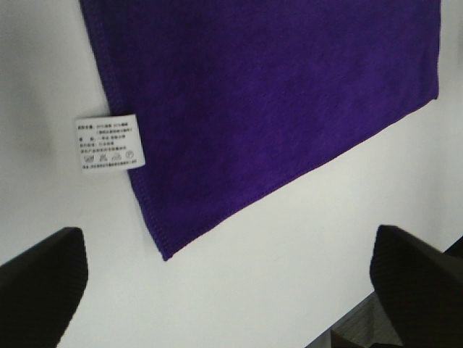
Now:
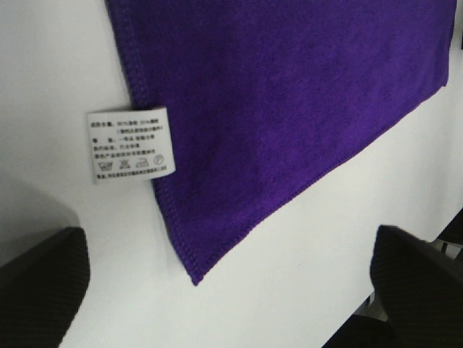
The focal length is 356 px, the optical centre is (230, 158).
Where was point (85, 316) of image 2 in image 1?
hidden
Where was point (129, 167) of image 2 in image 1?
[106, 159]
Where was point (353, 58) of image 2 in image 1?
[319, 75]
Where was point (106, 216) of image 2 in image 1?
[90, 198]
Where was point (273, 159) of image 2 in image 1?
[240, 161]
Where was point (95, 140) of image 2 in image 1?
[80, 139]
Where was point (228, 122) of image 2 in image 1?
[194, 128]
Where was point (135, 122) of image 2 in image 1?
[110, 125]
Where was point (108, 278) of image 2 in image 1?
[92, 247]
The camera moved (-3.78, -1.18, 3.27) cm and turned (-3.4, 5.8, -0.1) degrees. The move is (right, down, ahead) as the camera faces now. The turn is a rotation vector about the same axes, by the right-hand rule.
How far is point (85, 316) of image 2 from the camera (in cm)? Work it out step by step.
In image 1: hidden, so can't triangulate
Estimated depth ≈ 13.0 cm
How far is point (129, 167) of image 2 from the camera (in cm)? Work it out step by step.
In image 1: (106, 159)
Lens distortion: small
Without the rotation = (106, 159) rotated by (3.4, -5.8, 0.1) degrees = (64, 137)
Disparity in x = 64 − 129 = -65 px
Pixels from centre = 64 − 230 = -166 px
Depth = (focal length × move right − pixels from centre × move ahead) / disparity = (356 × (-3.78) − (-166) × 3.27) / (-65) = (-1345.68 − (-542.82)) / (-65) = -802.86 / (-65) = 12.4 cm
